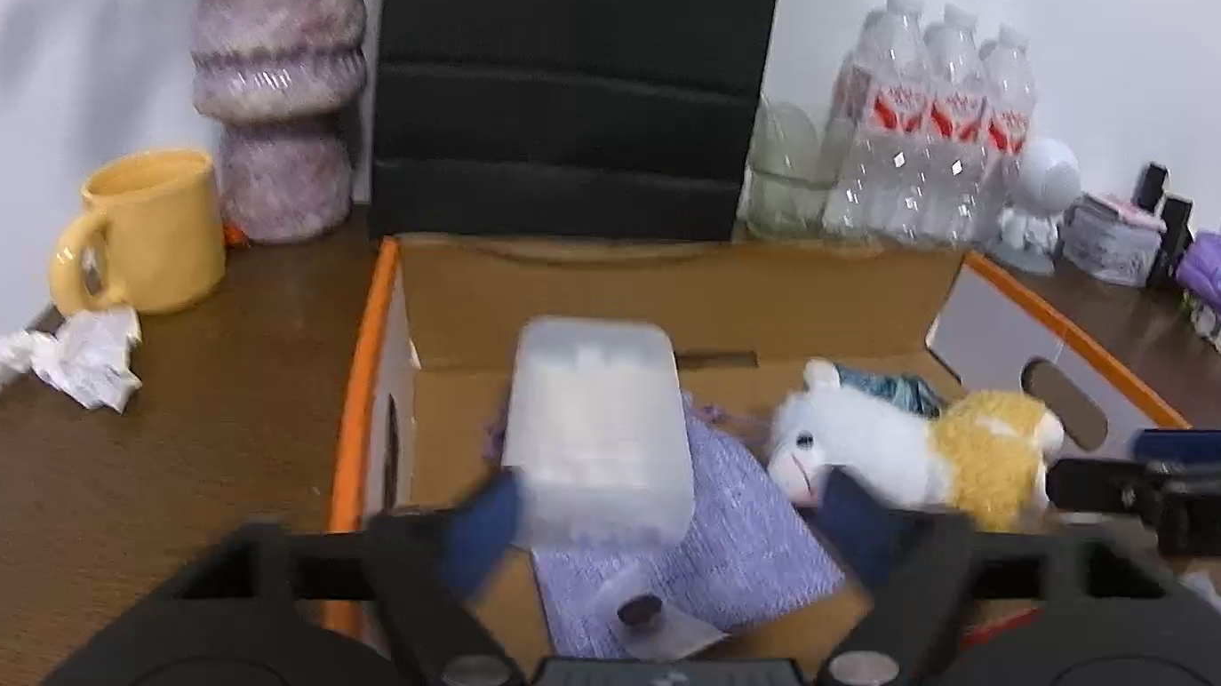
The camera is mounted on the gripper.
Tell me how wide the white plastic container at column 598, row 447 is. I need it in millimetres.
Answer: around 64 mm
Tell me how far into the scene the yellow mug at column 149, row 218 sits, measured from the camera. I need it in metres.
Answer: around 0.289 m
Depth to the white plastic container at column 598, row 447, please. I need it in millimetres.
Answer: around 218 mm
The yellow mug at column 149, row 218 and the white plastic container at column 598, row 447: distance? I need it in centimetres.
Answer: around 29.9 cm
